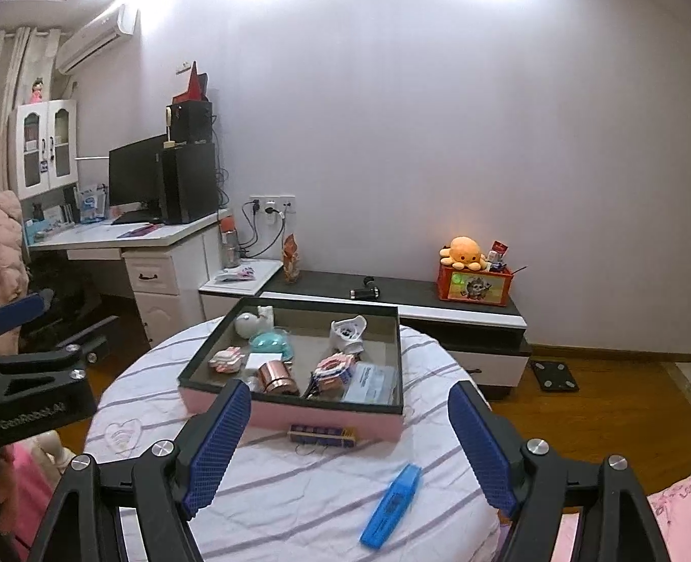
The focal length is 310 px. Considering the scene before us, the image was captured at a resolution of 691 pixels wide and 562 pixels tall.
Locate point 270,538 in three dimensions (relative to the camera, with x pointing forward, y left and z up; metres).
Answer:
(0.213, 0.072, -0.237)

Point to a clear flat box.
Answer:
(371, 383)

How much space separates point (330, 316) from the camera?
544 mm

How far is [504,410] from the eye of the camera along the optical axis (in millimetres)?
1228

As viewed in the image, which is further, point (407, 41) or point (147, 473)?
point (407, 41)

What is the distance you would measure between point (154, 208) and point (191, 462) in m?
1.868

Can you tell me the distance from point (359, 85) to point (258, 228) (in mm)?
889

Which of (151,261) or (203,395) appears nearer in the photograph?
(203,395)

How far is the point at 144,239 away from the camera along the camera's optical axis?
1126 millimetres

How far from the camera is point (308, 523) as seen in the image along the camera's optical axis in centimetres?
23.3

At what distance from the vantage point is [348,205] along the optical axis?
1497 mm

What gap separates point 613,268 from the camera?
52.40 inches

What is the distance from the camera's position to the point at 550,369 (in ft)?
4.779

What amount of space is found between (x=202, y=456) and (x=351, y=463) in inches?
11.22

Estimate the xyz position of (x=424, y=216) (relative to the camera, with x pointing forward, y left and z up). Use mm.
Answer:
(1459, -380, 311)

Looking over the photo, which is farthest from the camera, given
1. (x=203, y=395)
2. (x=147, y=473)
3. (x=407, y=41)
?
(x=407, y=41)

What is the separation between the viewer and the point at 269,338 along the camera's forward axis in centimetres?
47.4

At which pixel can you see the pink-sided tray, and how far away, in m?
[313,416], 0.333 m

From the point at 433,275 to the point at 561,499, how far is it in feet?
5.139
